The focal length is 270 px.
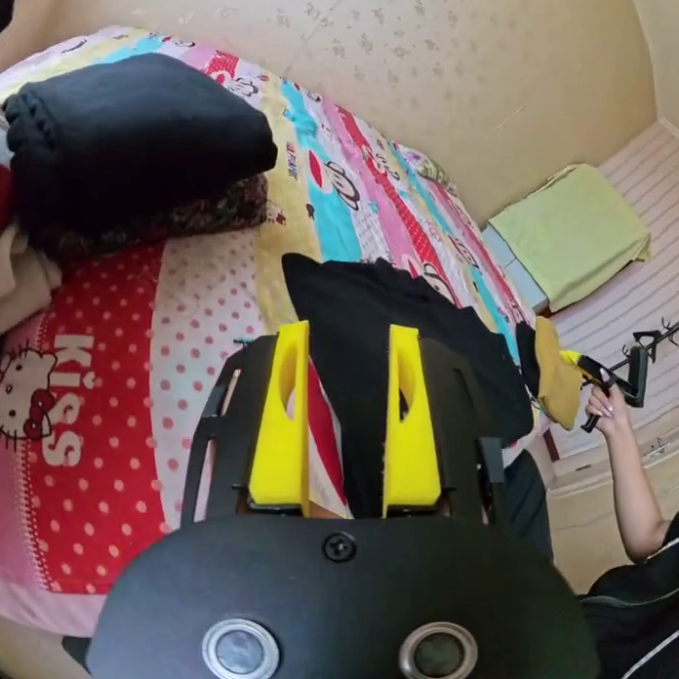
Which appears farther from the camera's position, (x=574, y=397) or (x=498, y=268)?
(x=498, y=268)

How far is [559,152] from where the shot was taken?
1747 mm

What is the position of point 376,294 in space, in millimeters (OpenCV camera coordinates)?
(67, -84, 501)

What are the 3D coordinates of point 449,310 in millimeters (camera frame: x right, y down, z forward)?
(273, -71, 650)

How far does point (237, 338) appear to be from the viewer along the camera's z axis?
31.6 cm

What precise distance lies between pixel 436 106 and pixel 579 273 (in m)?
1.887

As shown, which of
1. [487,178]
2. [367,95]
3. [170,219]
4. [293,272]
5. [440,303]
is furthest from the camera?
[487,178]

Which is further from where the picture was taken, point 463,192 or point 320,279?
point 463,192

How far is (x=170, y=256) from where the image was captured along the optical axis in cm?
31.7

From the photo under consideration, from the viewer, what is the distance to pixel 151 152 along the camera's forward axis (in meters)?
0.186

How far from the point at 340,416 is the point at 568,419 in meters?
1.050

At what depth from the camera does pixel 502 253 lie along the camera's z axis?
7.814 ft

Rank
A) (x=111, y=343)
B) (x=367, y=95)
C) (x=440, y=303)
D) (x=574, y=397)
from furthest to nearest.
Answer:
(x=367, y=95) > (x=574, y=397) > (x=440, y=303) > (x=111, y=343)

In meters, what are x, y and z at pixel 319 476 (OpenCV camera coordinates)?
(-0.024, 0.154, 0.288)

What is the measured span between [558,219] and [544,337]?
202.6 centimetres

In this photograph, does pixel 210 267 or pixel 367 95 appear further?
pixel 367 95

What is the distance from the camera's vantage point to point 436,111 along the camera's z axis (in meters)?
1.439

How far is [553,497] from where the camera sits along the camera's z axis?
5.309 feet

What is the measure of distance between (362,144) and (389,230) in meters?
0.753

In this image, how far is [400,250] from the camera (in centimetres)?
76.8

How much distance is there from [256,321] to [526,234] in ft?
9.491

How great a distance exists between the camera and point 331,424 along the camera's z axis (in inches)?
13.04

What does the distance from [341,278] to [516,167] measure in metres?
2.629
